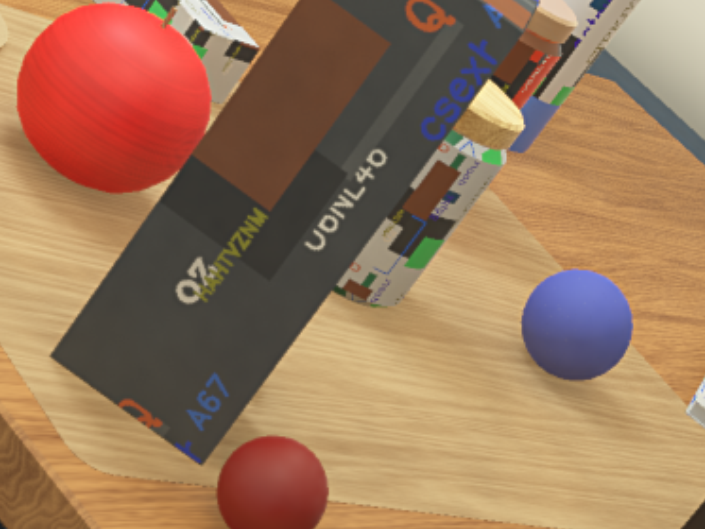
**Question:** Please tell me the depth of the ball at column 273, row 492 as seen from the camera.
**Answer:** 78 cm.

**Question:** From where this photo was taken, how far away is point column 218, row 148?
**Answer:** 79 cm.

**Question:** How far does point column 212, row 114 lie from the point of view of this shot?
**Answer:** 116 cm.

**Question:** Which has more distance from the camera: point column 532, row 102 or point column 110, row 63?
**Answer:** Point column 532, row 102.

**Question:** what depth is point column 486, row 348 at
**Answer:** 112 cm.

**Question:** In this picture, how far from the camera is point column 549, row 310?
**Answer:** 112 cm.

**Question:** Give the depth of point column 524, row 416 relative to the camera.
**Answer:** 107 cm.

